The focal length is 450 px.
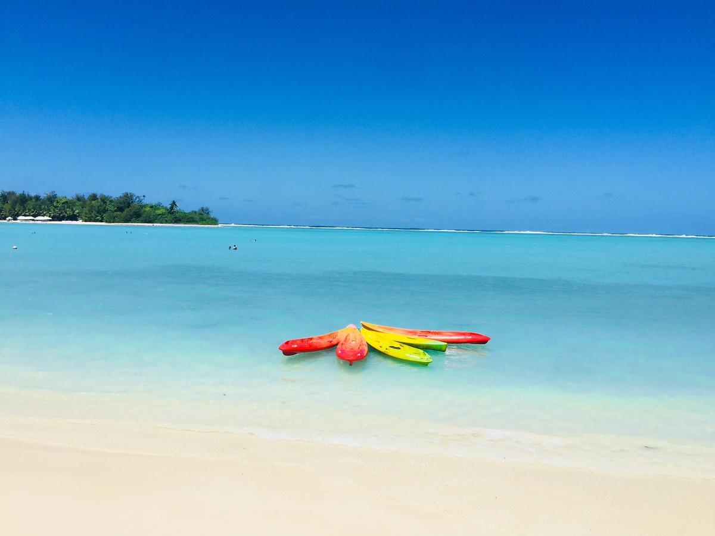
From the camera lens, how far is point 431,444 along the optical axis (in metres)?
4.25

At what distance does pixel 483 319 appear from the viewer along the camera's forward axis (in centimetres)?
1062

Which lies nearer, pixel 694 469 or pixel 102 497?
pixel 102 497

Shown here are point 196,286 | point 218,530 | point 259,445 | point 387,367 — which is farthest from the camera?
point 196,286

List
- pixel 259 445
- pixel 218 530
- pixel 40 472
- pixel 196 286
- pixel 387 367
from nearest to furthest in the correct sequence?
pixel 218 530 < pixel 40 472 < pixel 259 445 < pixel 387 367 < pixel 196 286

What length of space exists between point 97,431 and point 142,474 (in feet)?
3.92

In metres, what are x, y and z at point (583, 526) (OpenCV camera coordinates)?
(1.49, 1.71, 2.97)

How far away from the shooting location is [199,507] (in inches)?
118

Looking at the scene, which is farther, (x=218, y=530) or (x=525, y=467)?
(x=525, y=467)

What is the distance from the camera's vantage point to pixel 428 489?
3361mm

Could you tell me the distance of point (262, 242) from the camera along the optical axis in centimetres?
4991

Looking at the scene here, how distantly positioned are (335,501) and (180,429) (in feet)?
6.65

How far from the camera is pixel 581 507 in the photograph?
3.21 metres

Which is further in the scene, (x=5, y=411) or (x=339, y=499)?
(x=5, y=411)

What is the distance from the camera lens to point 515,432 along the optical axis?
4621 millimetres

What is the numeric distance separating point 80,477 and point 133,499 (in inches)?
24.6

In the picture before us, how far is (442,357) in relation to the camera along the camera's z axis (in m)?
7.36

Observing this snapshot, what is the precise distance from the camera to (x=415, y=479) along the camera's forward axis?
3.52 meters

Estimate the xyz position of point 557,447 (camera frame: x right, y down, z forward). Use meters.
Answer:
(1.91, 1.71, 4.28)

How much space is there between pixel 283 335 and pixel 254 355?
132 centimetres

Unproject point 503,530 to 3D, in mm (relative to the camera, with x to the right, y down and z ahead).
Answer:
(938, 1687, 2885)

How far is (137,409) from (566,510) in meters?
4.29

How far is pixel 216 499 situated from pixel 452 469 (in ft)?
6.14
